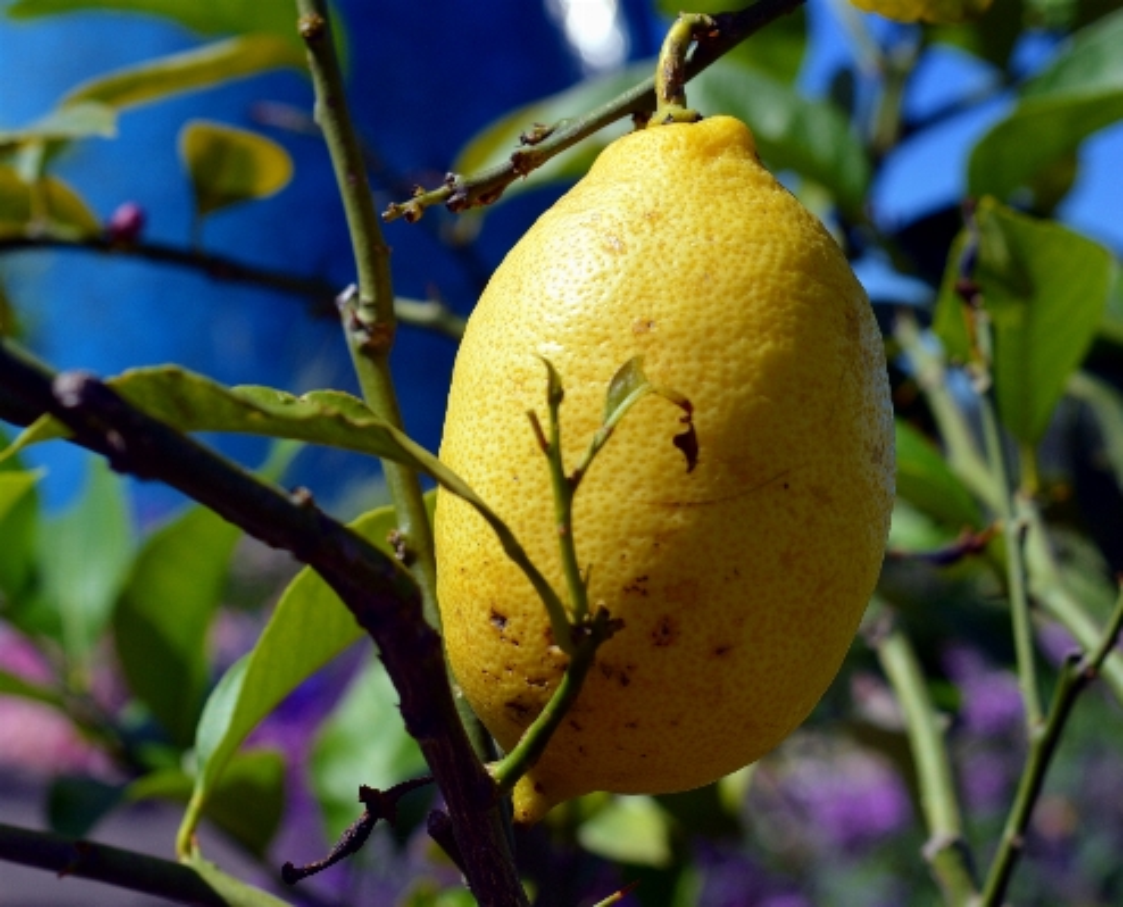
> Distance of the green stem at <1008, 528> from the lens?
35.2 centimeters
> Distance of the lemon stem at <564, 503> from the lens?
21.9 centimeters
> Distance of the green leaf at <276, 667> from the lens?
29.8 centimeters
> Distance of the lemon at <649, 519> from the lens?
23.8 centimeters
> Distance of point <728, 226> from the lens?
24.9 centimeters
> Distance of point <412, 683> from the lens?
21.3 centimeters
